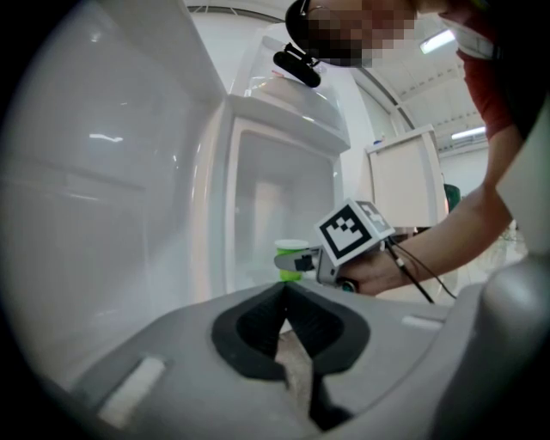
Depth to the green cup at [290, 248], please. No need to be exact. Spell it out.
Twenty-five centimetres.
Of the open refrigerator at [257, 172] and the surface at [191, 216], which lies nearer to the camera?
The surface at [191, 216].
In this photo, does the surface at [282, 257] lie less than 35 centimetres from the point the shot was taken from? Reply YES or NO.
YES.
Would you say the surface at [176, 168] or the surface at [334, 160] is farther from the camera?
The surface at [334, 160].
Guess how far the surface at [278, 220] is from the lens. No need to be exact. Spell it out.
Thirty-nine centimetres.
